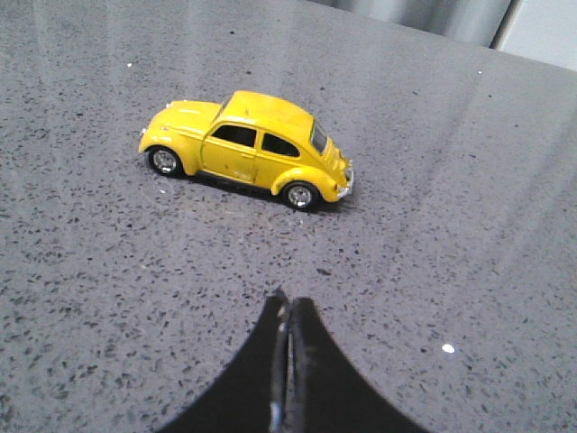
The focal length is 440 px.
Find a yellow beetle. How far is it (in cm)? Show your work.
Position in the image: (257, 139)
Endpoints: (152, 119), (352, 169)
Apparent span = √((352 - 152)² + (169 - 119)²) = 206 px
Real span ≈ 10.4 cm
Depth = focal length × real span / apparent span = 440 × 10.4 / 206 = 22.2 cm
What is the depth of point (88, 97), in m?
0.266
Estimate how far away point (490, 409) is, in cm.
15.4
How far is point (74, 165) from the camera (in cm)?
21.3
